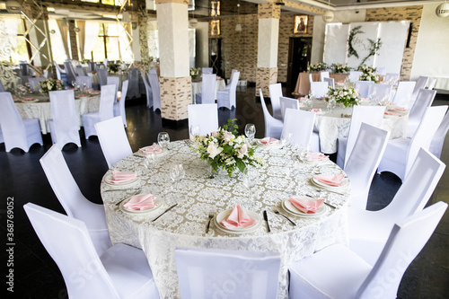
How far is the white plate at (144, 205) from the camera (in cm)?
183.8
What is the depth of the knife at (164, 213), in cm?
184.1
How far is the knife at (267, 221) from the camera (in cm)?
175.4
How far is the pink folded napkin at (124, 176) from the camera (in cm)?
220.3
